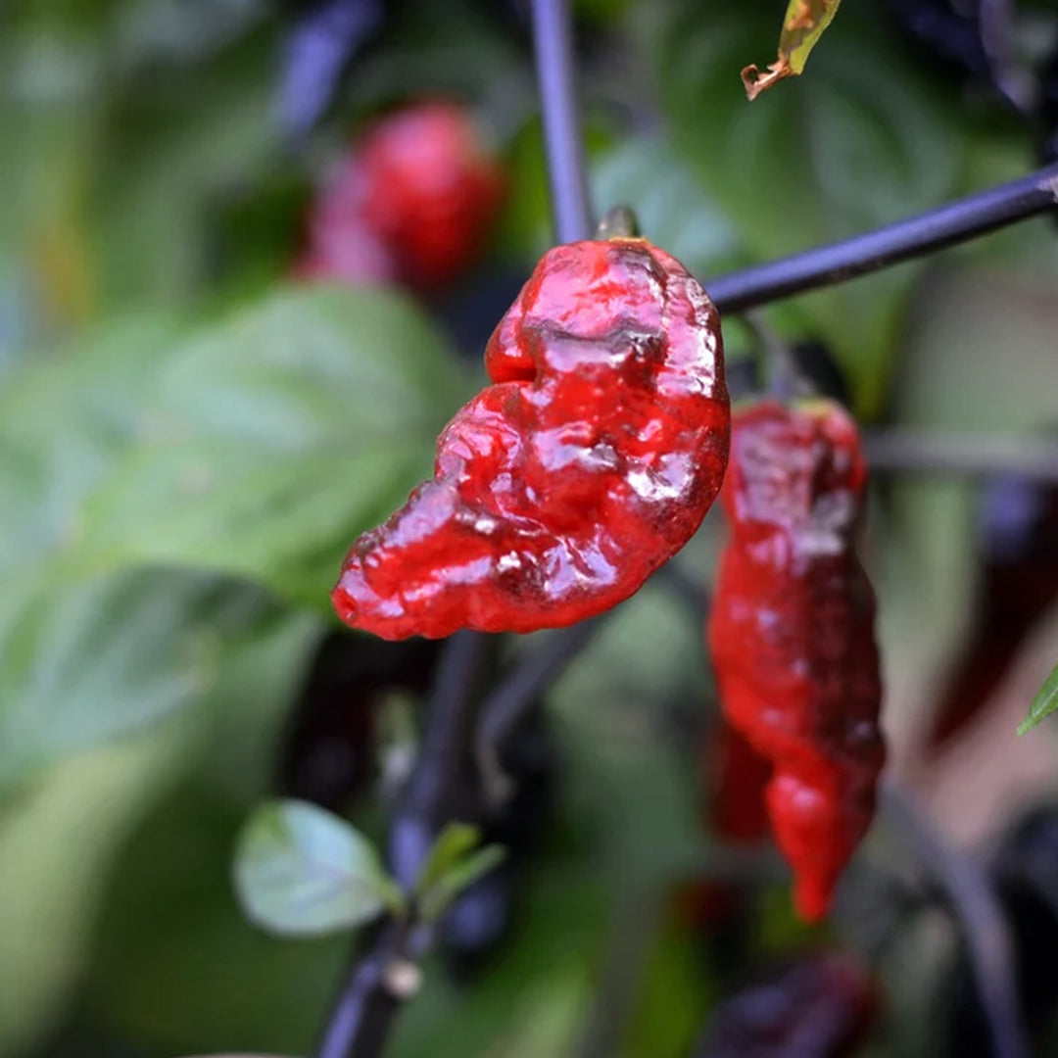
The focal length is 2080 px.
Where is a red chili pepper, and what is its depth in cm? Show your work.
Location: (801, 634)
Endpoints: (780, 406), (822, 913)
Apparent size = √((822 − 780)² + (913 − 406)²) = 509 px
Physical size ≈ 5.9 cm
Distance = focal length × physical size / apparent size = 2080 × 5.9 / 509 = 24.1 cm
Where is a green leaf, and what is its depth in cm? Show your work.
Location: (280, 441)
Endpoints: (90, 565), (436, 336)
Apparent size = √((436 − 90)² + (565 − 336)²) = 415 px
Physical size ≈ 6.3 cm
Distance = focal length × physical size / apparent size = 2080 × 6.3 / 415 = 31.6 cm
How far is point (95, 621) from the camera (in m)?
0.354
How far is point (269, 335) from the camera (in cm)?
33.5
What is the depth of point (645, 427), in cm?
21.1
